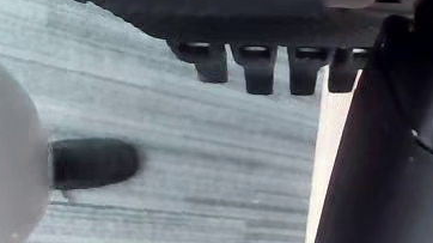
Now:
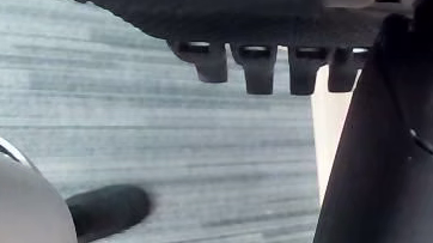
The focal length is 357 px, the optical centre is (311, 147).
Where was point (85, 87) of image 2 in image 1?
[100, 37]
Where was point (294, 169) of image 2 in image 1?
[290, 164]
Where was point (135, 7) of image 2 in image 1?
on the gripper
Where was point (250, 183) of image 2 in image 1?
[243, 168]
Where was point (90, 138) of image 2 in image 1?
[93, 87]
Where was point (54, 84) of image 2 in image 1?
[70, 26]
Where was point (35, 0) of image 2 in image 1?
out of view
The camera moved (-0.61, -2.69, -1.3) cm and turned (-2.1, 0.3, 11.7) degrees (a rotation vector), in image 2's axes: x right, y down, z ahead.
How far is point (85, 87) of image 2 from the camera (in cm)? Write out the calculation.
Same point in image 1: (100, 37)
Lens distortion: small
Corrected for the turn = (100, 37) rotated by (2.1, -0.3, -11.7) degrees = (76, 68)
Shift in y = 68 - 87 = -19 px
Pixels from centre = 68 - 147 = -79 px
Depth = (focal length × move down - pixels from centre × move ahead) / shift = (357 × (-2.69) - (-79) × (-1.3)) / (-19) = (-960.33 - 102.7) / (-19) = -1063.03 / (-19) = 55.9 cm
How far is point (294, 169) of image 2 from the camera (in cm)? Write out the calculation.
Same point in image 1: (290, 164)
Lens distortion: small
Corrected for the turn = (290, 164) rotated by (2.1, -0.3, -11.7) degrees = (291, 155)
Shift in y = 155 - 169 = -14 px
Pixels from centre = 155 - 147 = 8 px
Depth = (focal length × move down - pixels from centre × move ahead) / shift = (357 × (-2.69) - 8 × (-1.3)) / (-14) = (-960.33 - (-10.4)) / (-14) = -949.93 / (-14) = 67.9 cm
